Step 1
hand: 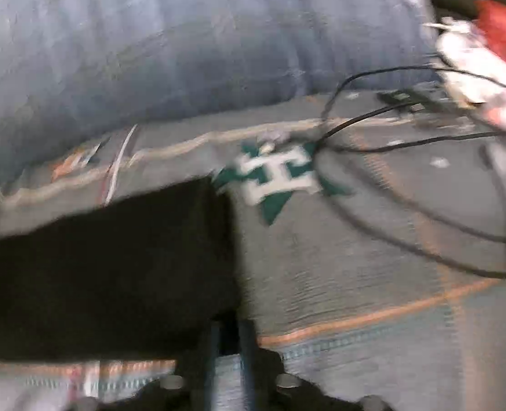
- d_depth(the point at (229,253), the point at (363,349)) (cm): 4.0
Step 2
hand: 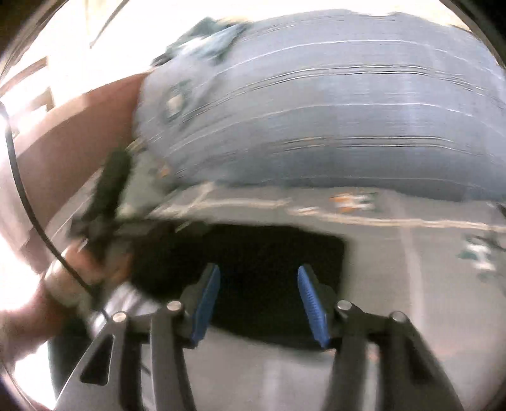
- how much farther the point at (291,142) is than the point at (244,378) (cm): 24.7
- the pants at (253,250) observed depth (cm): 28.3
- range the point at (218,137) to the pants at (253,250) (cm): 32.4
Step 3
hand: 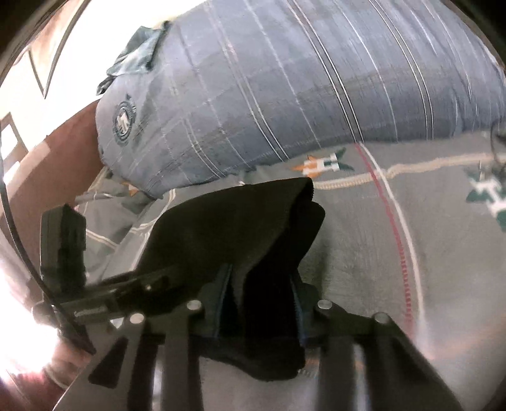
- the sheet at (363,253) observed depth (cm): 14.9
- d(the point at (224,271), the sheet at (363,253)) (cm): 11.8
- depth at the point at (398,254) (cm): 13.0
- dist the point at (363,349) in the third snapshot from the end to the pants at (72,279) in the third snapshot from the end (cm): 18.4
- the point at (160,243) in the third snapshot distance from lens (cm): 17.8
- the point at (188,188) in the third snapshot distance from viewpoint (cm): 46.8
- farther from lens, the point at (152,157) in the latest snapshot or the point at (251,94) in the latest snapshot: point at (152,157) in the latest snapshot
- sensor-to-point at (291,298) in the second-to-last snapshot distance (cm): 20.5
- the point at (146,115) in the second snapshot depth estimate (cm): 55.9
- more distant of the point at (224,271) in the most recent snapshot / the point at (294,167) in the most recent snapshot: point at (294,167) in the most recent snapshot
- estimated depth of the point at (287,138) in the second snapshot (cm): 39.5
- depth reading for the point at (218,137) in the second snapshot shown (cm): 46.4
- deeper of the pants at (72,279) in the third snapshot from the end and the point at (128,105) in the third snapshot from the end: point at (128,105) in the third snapshot from the end
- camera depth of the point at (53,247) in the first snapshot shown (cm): 17.5
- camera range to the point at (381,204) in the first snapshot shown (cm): 19.1
